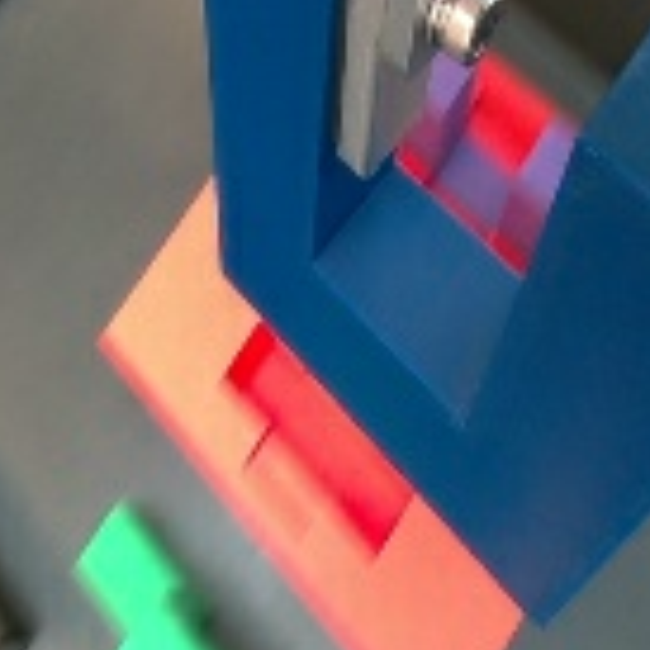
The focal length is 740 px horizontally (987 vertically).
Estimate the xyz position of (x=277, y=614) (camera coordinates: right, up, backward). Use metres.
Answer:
(-0.027, -0.119, -0.424)

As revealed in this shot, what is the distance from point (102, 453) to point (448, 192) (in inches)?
9.22

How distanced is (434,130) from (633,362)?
0.28m

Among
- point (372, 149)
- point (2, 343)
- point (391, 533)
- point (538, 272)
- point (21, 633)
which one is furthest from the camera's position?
point (2, 343)

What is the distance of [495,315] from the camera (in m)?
0.16

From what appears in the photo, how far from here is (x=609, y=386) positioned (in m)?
0.11

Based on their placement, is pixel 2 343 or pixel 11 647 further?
pixel 2 343

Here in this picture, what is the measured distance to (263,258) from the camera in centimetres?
17.2

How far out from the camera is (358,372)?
0.17m

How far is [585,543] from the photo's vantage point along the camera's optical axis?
139mm

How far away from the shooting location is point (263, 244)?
0.17 metres

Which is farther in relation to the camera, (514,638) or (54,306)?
(54,306)

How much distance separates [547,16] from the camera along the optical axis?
0.47 metres

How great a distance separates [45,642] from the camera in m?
0.43

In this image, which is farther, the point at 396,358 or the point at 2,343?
the point at 2,343

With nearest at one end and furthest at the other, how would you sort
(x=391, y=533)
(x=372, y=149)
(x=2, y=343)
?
(x=372, y=149) < (x=391, y=533) < (x=2, y=343)

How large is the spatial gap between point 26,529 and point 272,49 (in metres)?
0.38

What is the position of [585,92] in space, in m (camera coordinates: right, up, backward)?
(0.163, 0.110, -0.468)

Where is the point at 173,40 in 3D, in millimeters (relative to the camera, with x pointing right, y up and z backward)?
(-105, 148, -493)

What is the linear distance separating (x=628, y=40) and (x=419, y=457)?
1.181ft

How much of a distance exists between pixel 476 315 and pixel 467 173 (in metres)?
0.27

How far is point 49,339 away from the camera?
46.0cm

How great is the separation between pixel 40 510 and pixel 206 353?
0.14m
